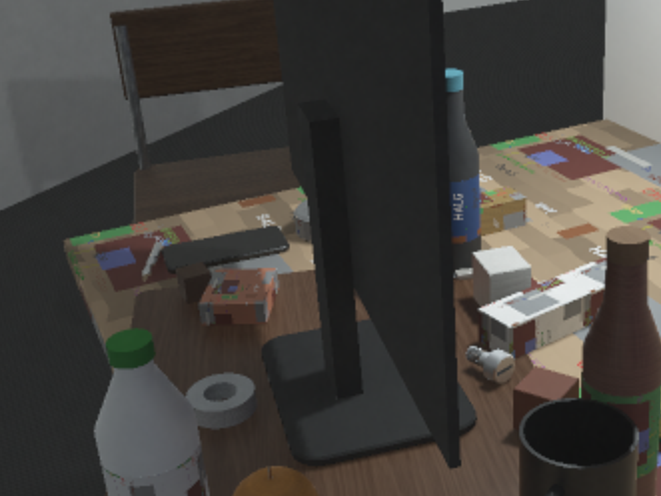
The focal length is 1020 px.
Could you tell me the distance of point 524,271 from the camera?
1.059m

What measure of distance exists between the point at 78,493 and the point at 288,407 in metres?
1.385

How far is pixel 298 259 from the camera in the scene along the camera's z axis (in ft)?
4.114

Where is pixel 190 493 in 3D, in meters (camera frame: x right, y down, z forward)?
(-0.095, 0.167, 0.706)

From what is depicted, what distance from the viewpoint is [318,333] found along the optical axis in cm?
106.7

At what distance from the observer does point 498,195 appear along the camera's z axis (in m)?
1.280

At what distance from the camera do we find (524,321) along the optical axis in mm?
993

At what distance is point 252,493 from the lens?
0.762m

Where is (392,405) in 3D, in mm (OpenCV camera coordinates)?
(57, 144, 936)

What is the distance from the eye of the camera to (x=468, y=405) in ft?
3.031

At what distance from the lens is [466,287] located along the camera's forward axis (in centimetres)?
114.9

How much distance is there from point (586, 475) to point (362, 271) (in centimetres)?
27.2
